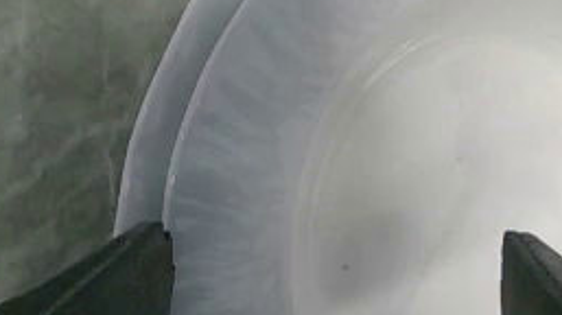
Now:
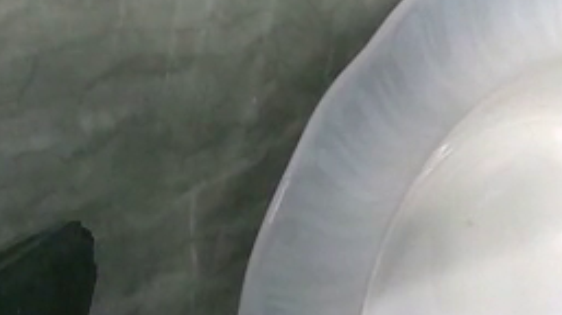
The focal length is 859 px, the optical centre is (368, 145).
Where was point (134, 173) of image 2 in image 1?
out of view
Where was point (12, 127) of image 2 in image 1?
out of view
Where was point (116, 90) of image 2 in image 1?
out of view
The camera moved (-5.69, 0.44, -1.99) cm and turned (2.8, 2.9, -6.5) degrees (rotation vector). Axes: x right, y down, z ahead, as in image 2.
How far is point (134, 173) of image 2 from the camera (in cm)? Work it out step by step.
Match in image 1: out of view, so can't triangulate
Depth ≈ 18.6 cm
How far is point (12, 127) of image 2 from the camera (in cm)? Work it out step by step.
Match in image 1: out of view, so can't triangulate
Depth ≈ 17.2 cm
